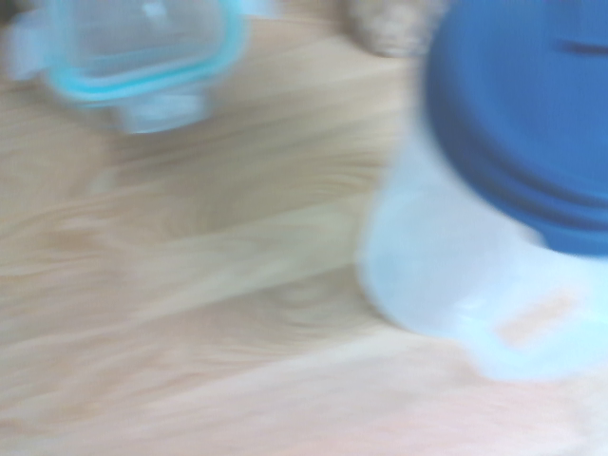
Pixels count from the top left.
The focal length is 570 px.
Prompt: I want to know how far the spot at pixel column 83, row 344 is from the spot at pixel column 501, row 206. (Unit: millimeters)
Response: 276

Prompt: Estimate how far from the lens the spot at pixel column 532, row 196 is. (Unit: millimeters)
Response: 188

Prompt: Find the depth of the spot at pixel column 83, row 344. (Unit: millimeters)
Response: 363

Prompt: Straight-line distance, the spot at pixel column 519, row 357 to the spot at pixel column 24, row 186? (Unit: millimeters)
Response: 353

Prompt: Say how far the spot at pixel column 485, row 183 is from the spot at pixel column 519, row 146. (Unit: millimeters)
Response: 17

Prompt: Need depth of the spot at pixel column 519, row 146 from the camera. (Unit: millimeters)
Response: 186

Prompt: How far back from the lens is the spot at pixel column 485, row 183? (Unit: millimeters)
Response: 196

